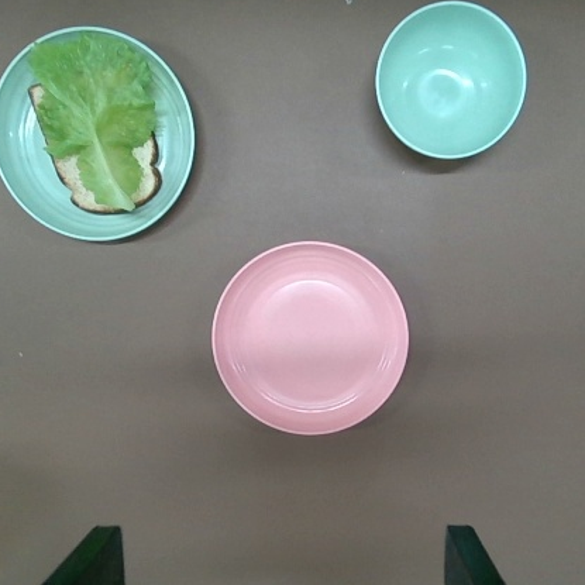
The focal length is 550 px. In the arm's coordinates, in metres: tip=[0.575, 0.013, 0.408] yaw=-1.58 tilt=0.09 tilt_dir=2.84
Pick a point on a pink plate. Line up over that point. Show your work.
Pink plate: at (310, 339)
Spot straight below the gripper: (320, 320)
Offset right in the picture ≈ -0.011 m
Offset up in the picture ≈ -0.019 m
Picture right, in the arm's axes = (cos(yaw), sin(yaw)) = (cos(-1.58), sin(-1.58)) = (-0.009, -1.000)
Picture up, in the arm's axes = (-sin(yaw), cos(yaw)) = (1.000, -0.009)
Move = offset right × picture right + offset up × picture up = -0.011 × (-0.009, -1.000) + (-0.019) × (1.000, -0.009) = (-0.019, 0.011) m
Target = tip + move = (0.575, 0.013) + (-0.019, 0.011) = (0.556, 0.024) m
Distance to move = √((-0.019)² + 0.011²) = 0.022 m
Lined up before the move (within 0.02 m)? 0.022 ≥ 0.02, so no
